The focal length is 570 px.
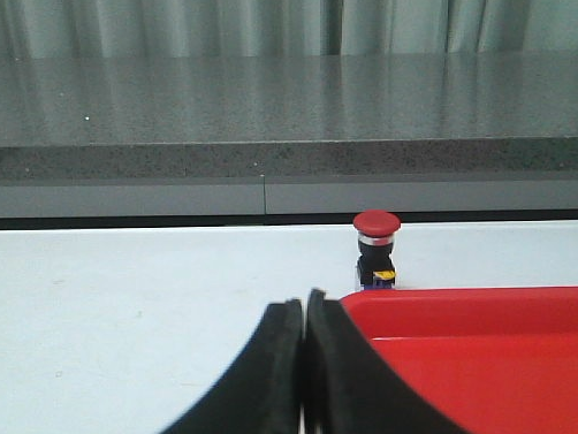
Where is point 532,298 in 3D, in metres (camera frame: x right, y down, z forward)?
(0.184, 0.062, 0.427)

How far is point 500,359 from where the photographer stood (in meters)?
0.409

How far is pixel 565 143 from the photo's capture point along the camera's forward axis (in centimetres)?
57.2

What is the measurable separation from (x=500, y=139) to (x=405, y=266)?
166 millimetres

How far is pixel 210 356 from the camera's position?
0.424 metres

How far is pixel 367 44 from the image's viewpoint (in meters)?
1.088

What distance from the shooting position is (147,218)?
0.618 m

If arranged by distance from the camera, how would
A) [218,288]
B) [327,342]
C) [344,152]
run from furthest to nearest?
1. [344,152]
2. [218,288]
3. [327,342]

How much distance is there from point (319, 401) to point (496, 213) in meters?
0.566

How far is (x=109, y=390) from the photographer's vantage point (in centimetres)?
39.2

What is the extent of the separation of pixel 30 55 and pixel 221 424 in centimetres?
111.6

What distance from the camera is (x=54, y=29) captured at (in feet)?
3.371

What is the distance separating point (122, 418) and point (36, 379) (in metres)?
0.079

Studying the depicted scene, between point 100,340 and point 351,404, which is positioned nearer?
point 351,404

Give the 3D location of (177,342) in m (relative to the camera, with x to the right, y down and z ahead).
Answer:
(-0.085, 0.096, 0.440)

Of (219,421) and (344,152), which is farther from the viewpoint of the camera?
(344,152)

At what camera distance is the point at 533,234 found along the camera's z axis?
60.7 centimetres

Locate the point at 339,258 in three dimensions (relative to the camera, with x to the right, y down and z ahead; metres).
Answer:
(0.049, 0.041, 0.558)

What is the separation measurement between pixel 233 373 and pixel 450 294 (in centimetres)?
37.8

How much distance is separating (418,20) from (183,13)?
0.437 metres

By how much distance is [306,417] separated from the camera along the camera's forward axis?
0.108 metres

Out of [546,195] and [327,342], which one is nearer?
[327,342]

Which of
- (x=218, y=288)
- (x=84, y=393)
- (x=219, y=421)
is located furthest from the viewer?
(x=218, y=288)
